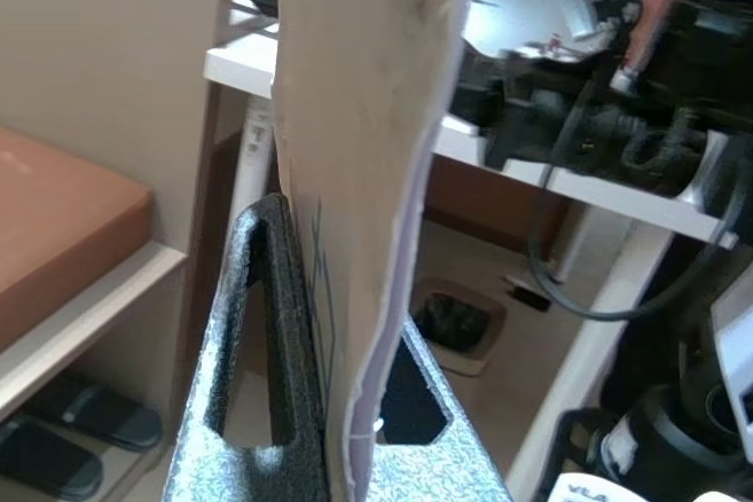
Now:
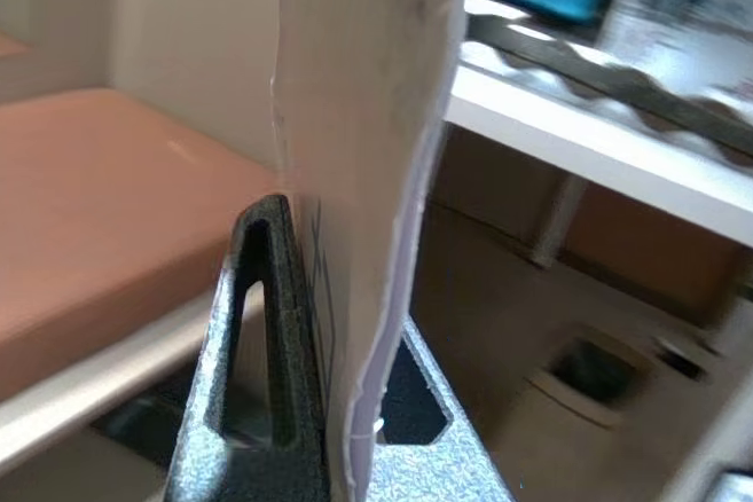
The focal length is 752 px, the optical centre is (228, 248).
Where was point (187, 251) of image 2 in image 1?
[33, 271]
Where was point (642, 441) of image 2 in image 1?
[505, 379]
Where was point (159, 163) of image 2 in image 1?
out of view
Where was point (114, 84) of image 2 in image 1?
out of view
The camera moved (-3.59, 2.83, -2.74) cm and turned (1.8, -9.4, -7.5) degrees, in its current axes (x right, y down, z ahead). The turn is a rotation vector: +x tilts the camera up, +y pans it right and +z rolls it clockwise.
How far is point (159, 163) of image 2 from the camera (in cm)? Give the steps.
Same point in image 1: out of view, so can't triangulate
Depth by eye ≈ 103.0 cm
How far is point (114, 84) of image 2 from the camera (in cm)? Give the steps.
Same point in image 1: out of view, so can't triangulate
Depth by eye ≈ 125.1 cm
